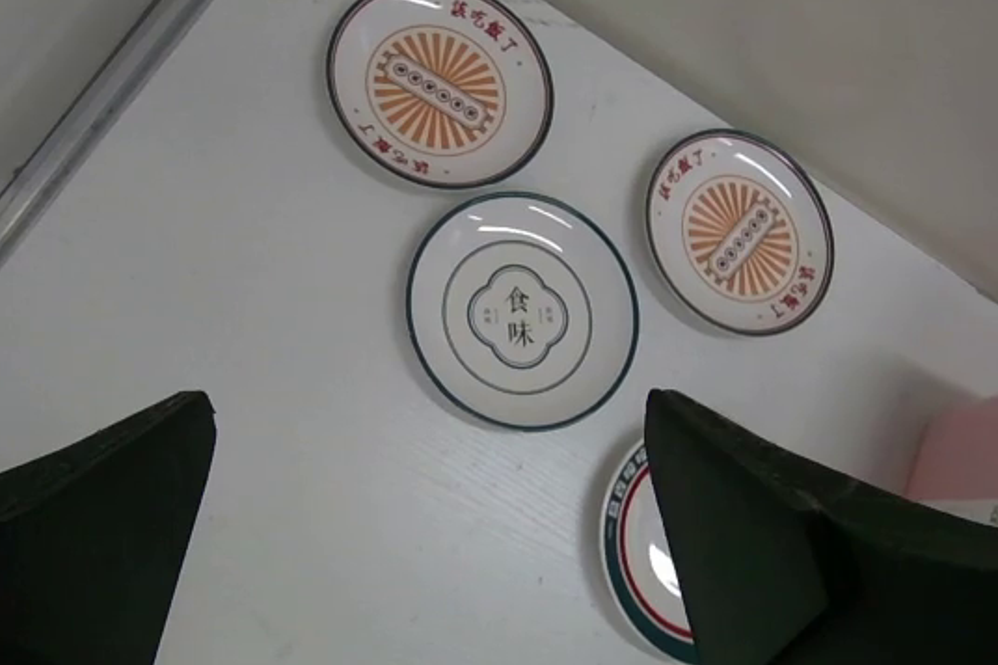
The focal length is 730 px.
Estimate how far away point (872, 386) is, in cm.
61.8
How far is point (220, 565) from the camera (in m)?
0.459
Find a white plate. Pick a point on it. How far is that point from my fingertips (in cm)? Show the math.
Where the fingertips would meet: at (423, 406), depth ≈ 14.9 cm
White plate: at (518, 293), depth ≈ 54.7 cm
Ahead = object depth - fingertip depth = 54.7 - 14.9 = 39.8 cm
Right of the fingertips ≈ 5.5 cm
Down from the fingertips ≈ -4.1 cm
Total distance = sqrt(ahead^2 + right^2 + down^2) = sqrt(39.8^2 + 5.5^2 + (-4.1)^2) = 40.4 cm
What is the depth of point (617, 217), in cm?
58.7
